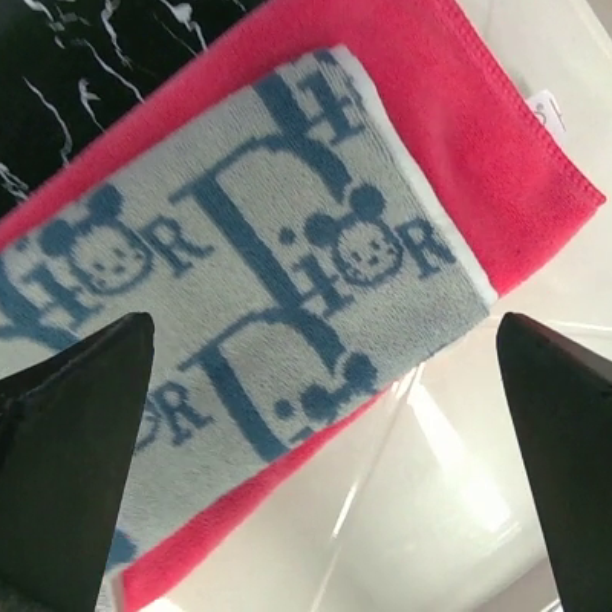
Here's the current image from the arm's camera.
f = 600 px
### Does the red towel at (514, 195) lie left or right of the jaws?
(A) left
(B) right
(B)

### how much further does the gripper need to advance to be level with the red towel
(A) 1.8 in
(B) 3.6 in
(B)

